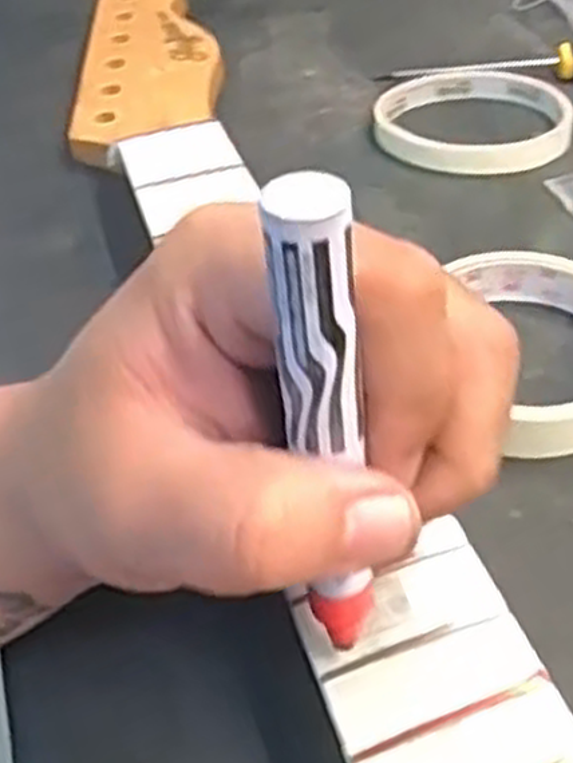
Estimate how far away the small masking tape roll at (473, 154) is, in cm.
48.0
